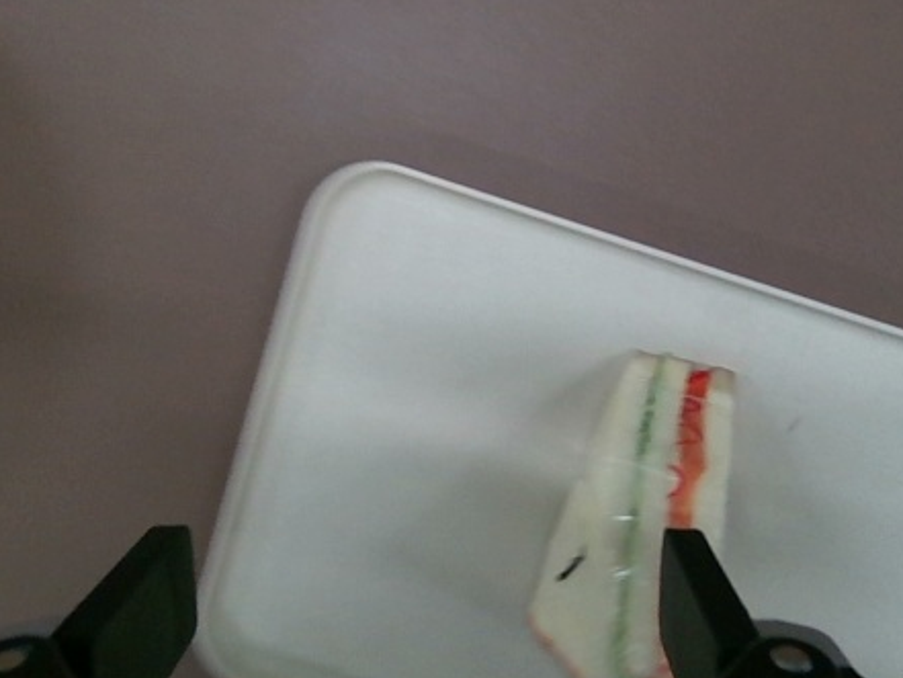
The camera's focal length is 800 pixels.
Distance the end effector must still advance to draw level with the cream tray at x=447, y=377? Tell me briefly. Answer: I'd say 20.4 cm.
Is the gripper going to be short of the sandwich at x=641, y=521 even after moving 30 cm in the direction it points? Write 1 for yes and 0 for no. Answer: 0
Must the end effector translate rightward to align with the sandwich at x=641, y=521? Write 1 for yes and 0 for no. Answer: 1
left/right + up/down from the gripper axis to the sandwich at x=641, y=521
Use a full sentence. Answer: It's 7.1 cm to the right and 6.3 cm down in the gripper's frame.
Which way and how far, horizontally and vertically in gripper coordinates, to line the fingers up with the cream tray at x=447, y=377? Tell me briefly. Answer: Move 0.8 cm to the left and 2.5 cm down.
